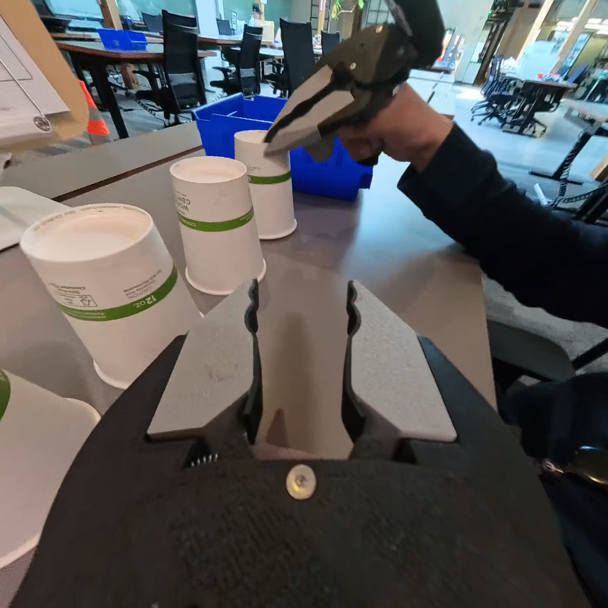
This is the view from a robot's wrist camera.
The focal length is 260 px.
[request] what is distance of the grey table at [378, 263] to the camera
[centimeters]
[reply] 33.0 centimeters.
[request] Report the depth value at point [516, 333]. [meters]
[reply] 0.461 meters.
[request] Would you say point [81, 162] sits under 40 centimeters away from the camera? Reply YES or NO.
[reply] NO.
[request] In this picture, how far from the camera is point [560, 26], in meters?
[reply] 4.728 meters.
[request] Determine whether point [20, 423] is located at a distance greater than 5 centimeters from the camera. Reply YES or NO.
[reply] YES.
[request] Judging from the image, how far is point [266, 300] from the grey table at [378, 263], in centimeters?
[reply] 15.7 centimeters.
